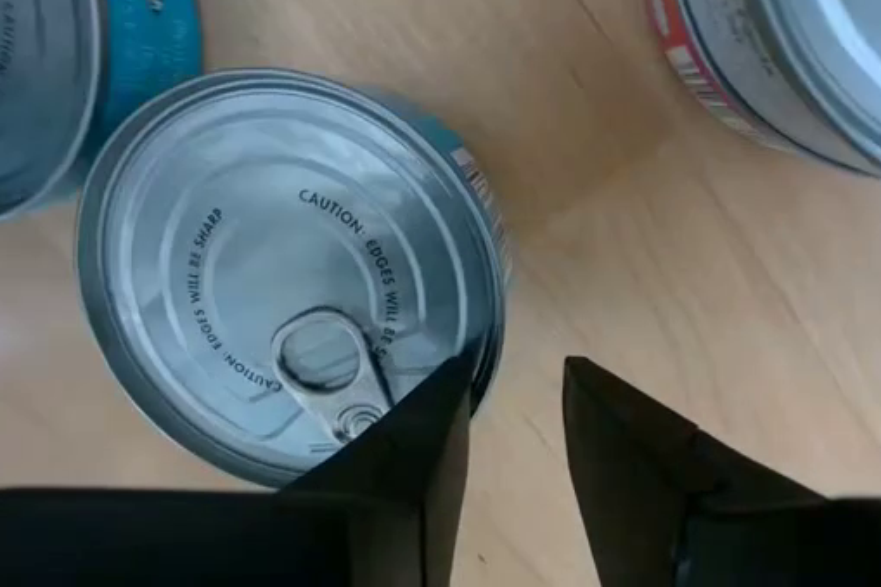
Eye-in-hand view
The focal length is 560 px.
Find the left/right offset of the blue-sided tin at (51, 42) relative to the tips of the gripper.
left by 8.5 centimeters
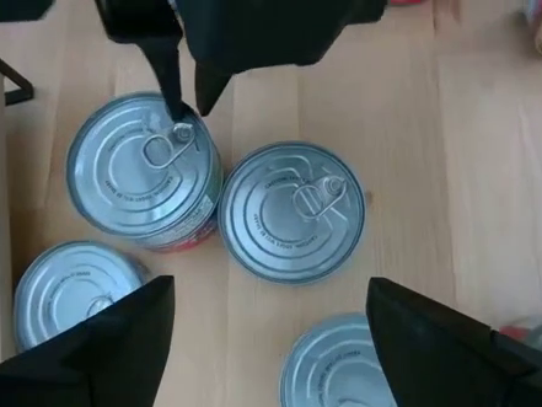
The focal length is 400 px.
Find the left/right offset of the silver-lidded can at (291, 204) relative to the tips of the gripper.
right by 2.2 centimeters
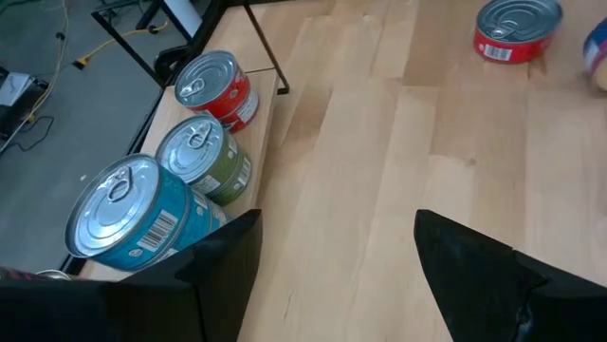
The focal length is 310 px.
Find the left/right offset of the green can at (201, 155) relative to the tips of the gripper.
left by 11.7 centimeters
